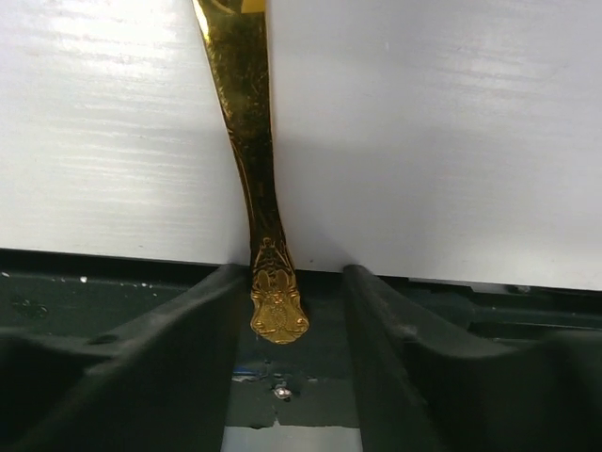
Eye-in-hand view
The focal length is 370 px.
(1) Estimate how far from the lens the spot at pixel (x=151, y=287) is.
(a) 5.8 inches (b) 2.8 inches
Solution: a
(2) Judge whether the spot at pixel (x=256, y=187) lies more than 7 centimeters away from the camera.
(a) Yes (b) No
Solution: a
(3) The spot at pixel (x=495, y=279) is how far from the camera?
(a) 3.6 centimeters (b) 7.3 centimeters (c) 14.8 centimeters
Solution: c
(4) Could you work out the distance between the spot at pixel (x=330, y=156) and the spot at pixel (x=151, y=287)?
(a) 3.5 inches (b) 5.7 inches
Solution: a
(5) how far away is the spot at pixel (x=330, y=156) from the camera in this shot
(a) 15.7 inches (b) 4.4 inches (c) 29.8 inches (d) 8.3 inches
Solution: b
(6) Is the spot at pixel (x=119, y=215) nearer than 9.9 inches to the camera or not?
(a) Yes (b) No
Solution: a
